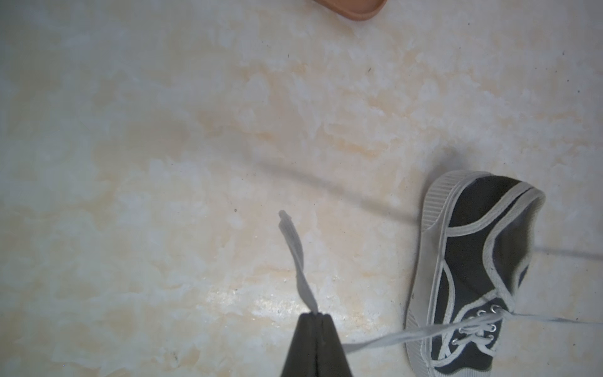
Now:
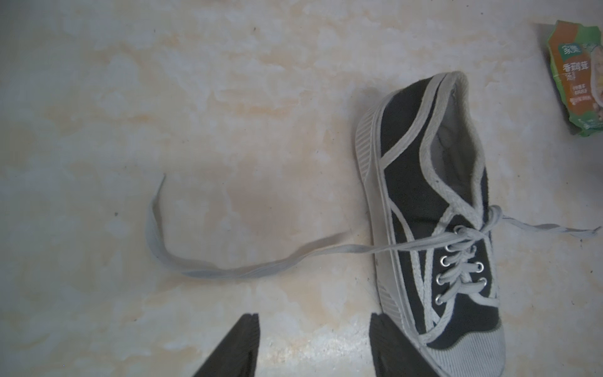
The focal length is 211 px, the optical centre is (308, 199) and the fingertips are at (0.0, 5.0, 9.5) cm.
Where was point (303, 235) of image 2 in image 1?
[362, 259]
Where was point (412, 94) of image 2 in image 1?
[494, 187]
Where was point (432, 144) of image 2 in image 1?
[497, 237]
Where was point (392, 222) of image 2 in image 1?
[440, 277]
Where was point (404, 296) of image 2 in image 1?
[430, 331]
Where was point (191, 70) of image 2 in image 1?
[310, 100]
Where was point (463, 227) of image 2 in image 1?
[500, 308]
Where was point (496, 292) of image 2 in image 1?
[496, 347]
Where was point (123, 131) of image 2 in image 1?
[250, 144]
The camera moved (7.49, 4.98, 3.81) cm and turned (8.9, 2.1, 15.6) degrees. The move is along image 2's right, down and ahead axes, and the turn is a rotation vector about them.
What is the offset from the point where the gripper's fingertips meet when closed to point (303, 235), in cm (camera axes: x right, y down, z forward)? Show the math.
Match in image 1: (362, 259)
Lens distortion: small
Corrected for the turn = (362, 259) rotated by (-8.9, -2.1, -15.6) degrees = (376, 278)
Disparity in x = 376 - 303 = 73 px
Pixels from centre = 376 - 308 = 68 px
Depth = (focal length * move right - pixels from centre * move ahead) / disparity = (211 * 7.49 - 68 * 3.81) / 73 = (1580.39 - 259.08) / 73 = 1321.31 / 73 = 18.1 cm
Right of the camera: about -0.5 cm
Down from the camera: about 2.9 cm
From the fingertips = (right, down, depth) - fingertips = (-0.5, 2.9, 18.1) - (0.0, 5.0, 9.5) = (-0.5, -2.1, 8.6) cm
Between the fingers? no
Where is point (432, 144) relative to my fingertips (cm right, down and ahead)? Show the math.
Match in image 1: (497, 237)
Lens distortion: small, but non-square pixels can throw off triangulation
Depth by eye: about 16.1 cm
Right of the camera: about 9.4 cm
Down from the camera: about -4.0 cm
From the fingertips = (right, down, depth) - fingertips = (9.4, -4.0, 16.1) - (0.0, 5.0, 9.5) = (9.4, -9.0, 6.6) cm
Between the fingers? no
